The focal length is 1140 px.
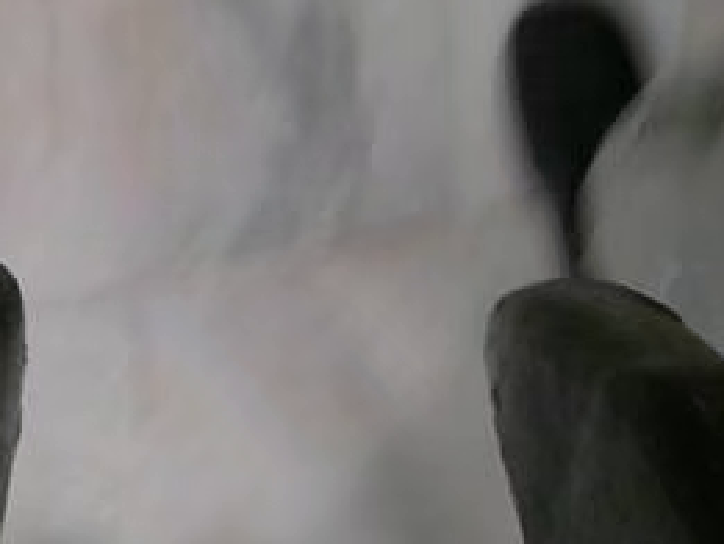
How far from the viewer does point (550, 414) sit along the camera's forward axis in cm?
9.2

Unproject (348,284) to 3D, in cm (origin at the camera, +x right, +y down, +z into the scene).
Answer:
(-1.0, 0.7, 65.5)

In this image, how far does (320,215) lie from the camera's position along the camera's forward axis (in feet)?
2.124

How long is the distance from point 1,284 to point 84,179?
571 mm

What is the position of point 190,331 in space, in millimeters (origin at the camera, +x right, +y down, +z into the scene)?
(-103, 35, 665)

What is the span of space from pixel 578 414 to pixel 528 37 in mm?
558

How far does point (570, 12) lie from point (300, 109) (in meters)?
0.152

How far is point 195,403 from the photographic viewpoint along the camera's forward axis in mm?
674

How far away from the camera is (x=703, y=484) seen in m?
0.071

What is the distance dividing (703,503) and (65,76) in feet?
2.006

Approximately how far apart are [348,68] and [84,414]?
26.3 centimetres

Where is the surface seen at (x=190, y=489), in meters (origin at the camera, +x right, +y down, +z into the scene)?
(-0.107, 0.134, 0.688)

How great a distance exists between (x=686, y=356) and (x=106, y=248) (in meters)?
0.601

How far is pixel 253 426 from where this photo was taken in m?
0.675

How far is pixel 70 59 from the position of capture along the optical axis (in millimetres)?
634

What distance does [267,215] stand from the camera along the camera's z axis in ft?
2.129

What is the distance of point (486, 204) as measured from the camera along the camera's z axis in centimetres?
64.1

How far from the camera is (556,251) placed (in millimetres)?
639
